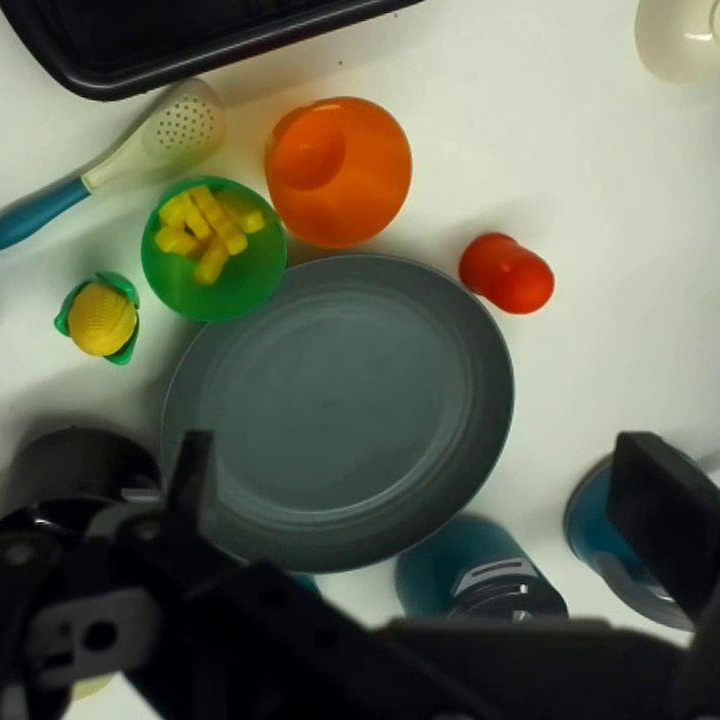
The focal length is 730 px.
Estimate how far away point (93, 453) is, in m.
0.461
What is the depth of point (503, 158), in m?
0.479
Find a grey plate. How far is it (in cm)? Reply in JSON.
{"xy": [341, 390], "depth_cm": 52.6}
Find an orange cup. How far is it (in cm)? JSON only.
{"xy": [365, 190], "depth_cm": 43.0}
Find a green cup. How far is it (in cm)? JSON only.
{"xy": [215, 285], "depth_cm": 42.9}
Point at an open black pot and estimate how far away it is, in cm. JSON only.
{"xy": [76, 470], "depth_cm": 44.2}
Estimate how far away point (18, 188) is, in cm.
43.3
